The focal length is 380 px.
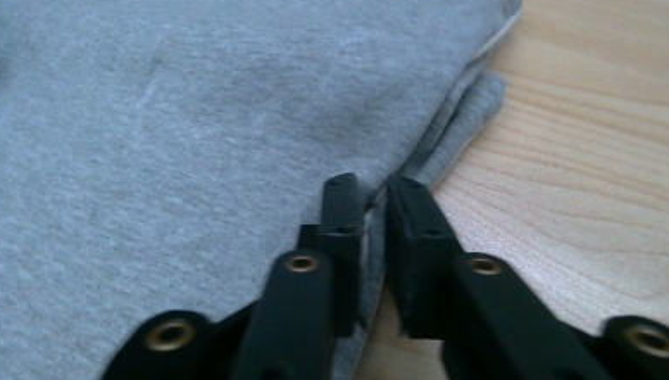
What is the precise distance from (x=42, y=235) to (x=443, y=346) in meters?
0.11

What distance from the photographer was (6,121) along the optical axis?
0.14 metres

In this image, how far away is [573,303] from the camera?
10.2 cm

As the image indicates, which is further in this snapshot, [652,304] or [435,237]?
[652,304]

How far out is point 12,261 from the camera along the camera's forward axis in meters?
0.10

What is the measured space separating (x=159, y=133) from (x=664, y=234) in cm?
15.7

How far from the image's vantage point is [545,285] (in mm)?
104

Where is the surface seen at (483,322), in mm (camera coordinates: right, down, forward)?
(23, 20, 57)

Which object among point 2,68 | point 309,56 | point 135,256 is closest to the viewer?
point 135,256

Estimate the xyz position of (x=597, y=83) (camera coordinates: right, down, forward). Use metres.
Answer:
(0.095, -0.038, 0.133)

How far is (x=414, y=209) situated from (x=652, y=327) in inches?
1.74

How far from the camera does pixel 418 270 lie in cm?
7.4

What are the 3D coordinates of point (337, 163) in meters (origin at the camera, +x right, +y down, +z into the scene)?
(0.001, -0.007, 0.106)

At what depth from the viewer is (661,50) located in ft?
0.45

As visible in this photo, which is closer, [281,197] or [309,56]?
[281,197]

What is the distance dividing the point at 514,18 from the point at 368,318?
0.12 m

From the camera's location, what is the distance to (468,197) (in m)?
0.12

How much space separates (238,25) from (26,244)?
0.10 m

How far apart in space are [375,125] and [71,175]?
0.10 m

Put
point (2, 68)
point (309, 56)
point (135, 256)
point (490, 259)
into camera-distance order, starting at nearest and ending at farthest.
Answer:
1. point (490, 259)
2. point (135, 256)
3. point (309, 56)
4. point (2, 68)

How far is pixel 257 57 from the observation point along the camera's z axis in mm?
128

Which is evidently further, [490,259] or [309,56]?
[309,56]

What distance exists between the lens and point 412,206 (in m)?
0.08
